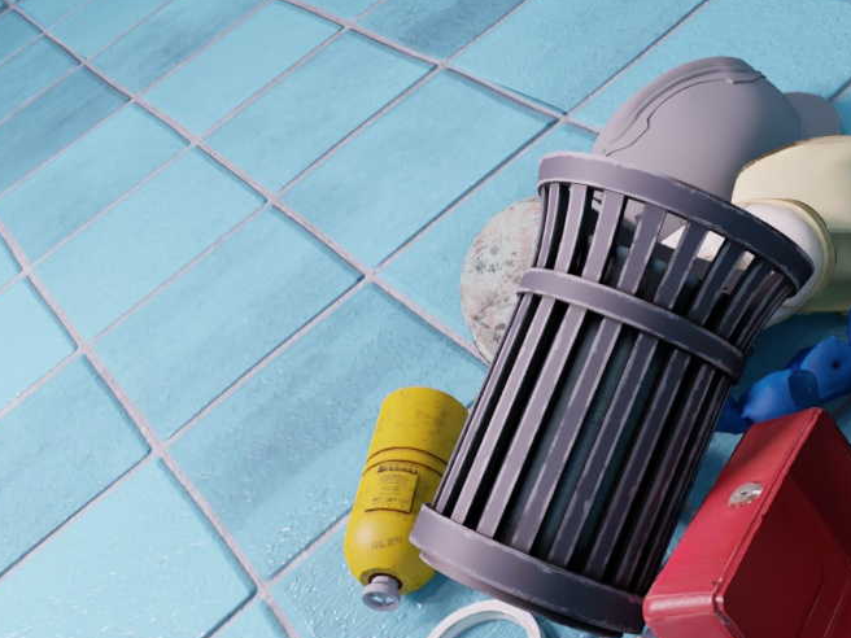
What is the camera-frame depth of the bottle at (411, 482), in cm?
84.6
